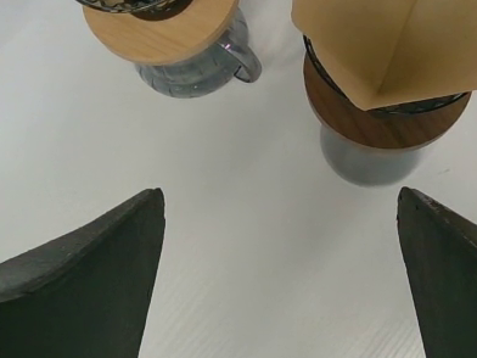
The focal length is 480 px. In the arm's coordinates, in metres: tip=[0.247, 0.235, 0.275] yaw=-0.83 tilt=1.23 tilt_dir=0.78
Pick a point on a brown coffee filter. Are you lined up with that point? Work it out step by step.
Brown coffee filter: pixel (414, 1)
Spot straight below the gripper: (313, 267)
Offset right in the image ~ 0.064 m
Offset up in the image ~ 0.122 m
Image right, in the arm's axes = (cos(yaw), sin(yaw)) = (cos(-0.83), sin(-0.83)) = (0.675, -0.738)
Image up, in the arm's axes = (-sin(yaw), cos(yaw)) = (0.738, 0.675)
Move = offset right * image right + offset up * image up = 0.064 * (0.675, -0.738) + 0.122 * (0.738, 0.675) = (0.133, 0.035) m
Target = tip + move = (0.247, 0.235) + (0.133, 0.035) = (0.380, 0.270) m
Distance to move = sqrt(0.133**2 + 0.035**2) = 0.138 m
Lined up (within 0.02 m)? 0.138 >= 0.02, so no
